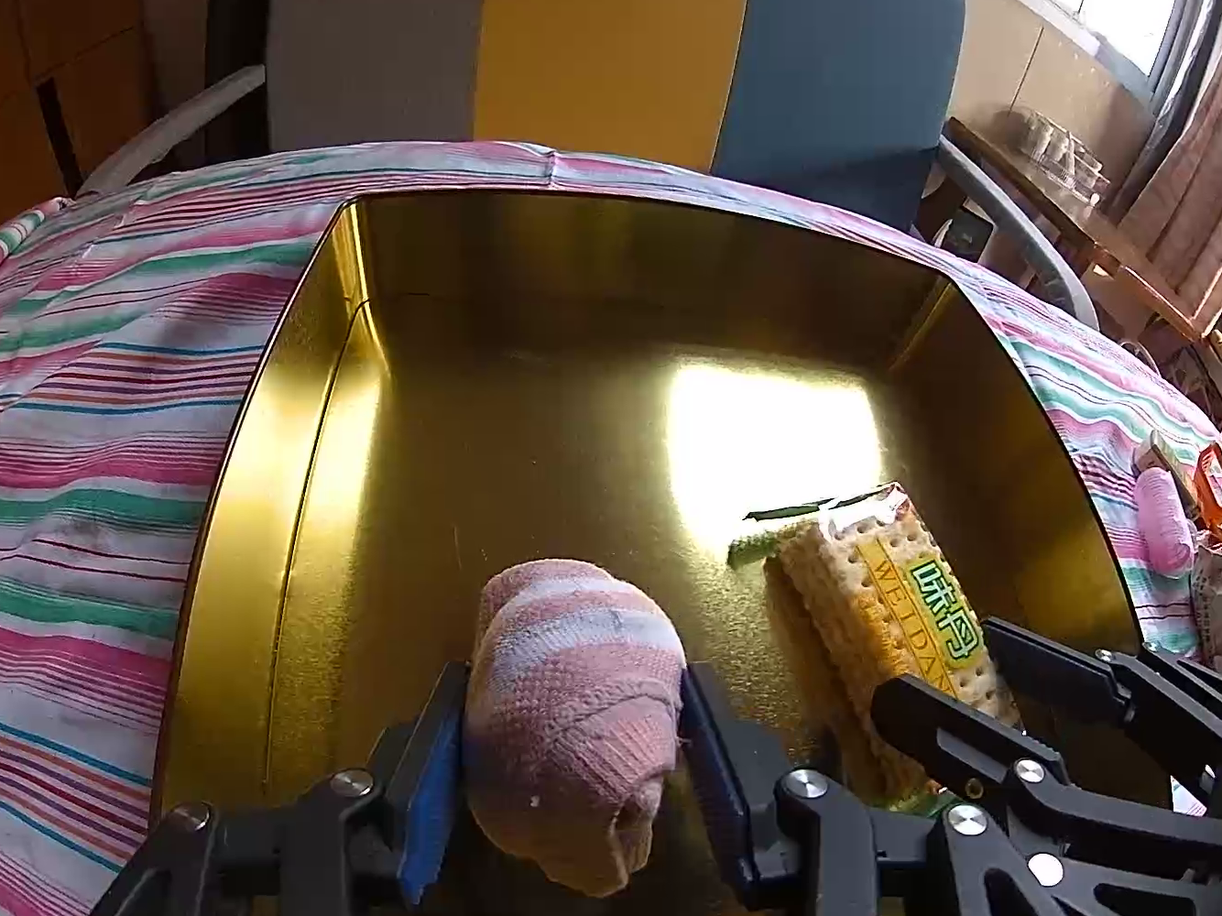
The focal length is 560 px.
The physical width of the pink knitted sock at pixel <576, 661> comes out to 3.8 cm.
